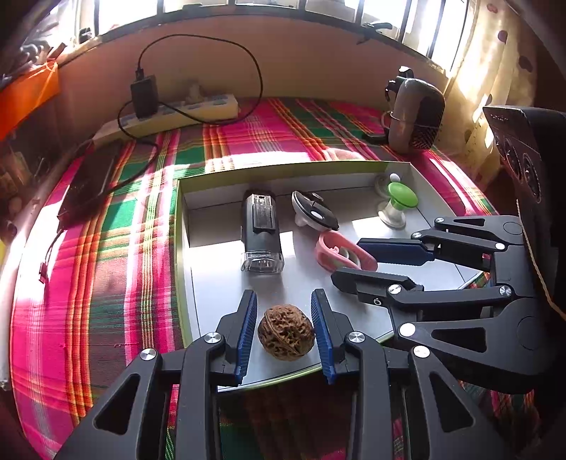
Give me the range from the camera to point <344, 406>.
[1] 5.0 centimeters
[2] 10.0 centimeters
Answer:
[2]
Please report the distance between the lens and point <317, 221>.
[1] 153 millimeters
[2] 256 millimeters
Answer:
[1]
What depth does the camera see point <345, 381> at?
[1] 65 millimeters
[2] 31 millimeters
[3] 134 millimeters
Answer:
[1]
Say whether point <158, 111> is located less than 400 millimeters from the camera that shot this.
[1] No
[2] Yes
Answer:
[2]
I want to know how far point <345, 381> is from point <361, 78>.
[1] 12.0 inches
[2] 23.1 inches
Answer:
[2]
